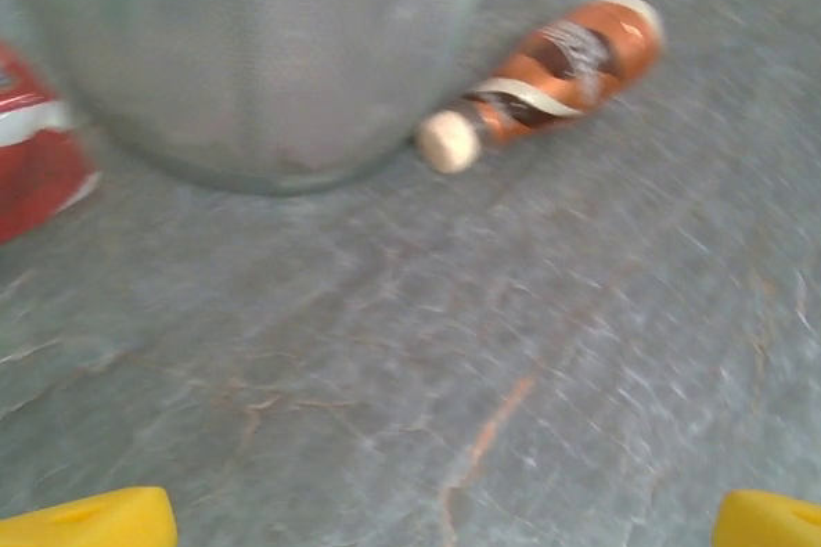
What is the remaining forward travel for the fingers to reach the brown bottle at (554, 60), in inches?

10.5

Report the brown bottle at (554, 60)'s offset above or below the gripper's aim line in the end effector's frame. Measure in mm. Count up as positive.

67

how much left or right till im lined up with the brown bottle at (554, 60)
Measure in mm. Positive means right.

61

